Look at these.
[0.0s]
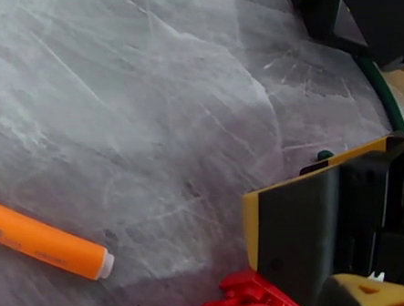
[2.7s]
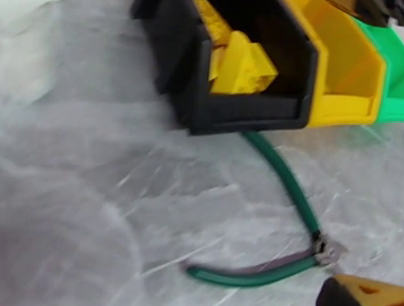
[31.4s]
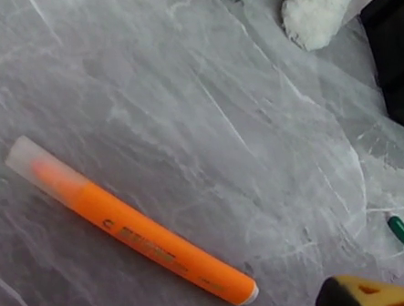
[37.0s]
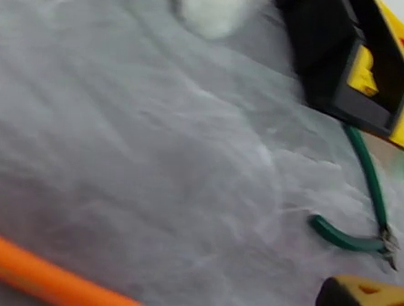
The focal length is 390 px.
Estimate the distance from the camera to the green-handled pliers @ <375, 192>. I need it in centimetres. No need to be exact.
35 cm.
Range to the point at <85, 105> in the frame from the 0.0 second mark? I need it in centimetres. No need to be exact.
19 cm.
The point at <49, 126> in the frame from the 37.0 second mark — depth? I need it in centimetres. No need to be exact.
18 cm.
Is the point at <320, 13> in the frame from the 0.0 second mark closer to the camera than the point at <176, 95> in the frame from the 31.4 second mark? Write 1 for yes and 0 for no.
0
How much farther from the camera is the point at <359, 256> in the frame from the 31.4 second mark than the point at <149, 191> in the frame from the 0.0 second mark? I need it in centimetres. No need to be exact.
6 cm.
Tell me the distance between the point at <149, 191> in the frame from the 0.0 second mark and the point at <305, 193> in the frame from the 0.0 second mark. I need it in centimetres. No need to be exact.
8 cm.
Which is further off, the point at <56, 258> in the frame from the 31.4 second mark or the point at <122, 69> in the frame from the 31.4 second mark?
The point at <122, 69> in the frame from the 31.4 second mark.
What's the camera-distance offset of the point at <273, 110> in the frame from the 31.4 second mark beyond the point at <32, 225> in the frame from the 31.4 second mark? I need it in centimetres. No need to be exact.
10 cm.
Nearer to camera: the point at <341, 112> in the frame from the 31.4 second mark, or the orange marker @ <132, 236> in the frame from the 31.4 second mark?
The orange marker @ <132, 236> in the frame from the 31.4 second mark.
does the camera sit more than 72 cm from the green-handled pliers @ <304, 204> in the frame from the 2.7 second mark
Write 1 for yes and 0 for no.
0
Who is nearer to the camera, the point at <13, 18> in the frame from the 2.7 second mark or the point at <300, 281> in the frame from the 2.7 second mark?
The point at <13, 18> in the frame from the 2.7 second mark.
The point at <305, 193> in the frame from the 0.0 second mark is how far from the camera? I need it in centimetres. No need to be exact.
14 cm.
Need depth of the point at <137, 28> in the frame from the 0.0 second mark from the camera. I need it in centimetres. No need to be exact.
23 cm.
